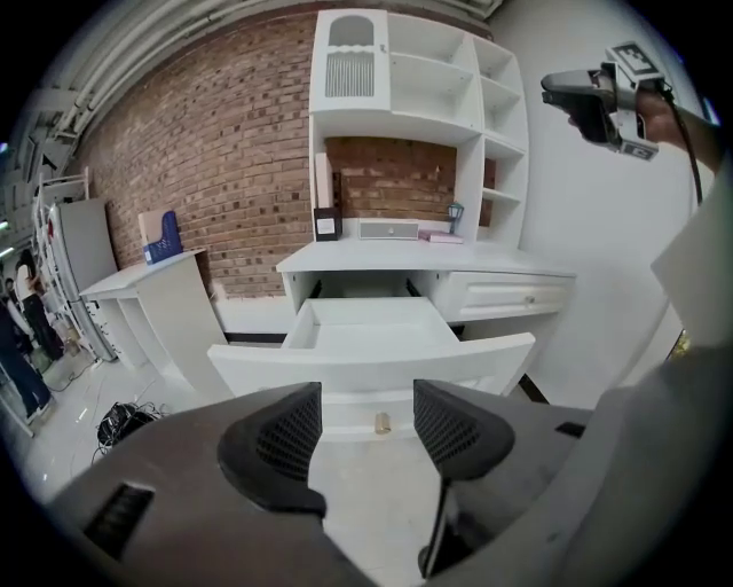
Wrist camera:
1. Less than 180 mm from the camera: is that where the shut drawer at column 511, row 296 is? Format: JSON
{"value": false}
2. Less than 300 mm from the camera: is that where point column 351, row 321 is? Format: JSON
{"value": false}
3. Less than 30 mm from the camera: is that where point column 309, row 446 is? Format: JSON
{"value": false}
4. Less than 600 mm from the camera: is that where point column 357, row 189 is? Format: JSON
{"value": false}
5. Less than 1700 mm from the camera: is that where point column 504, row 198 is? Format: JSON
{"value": true}
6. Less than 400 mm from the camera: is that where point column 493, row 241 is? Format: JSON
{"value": false}
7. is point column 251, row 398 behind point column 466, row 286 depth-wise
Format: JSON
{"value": false}
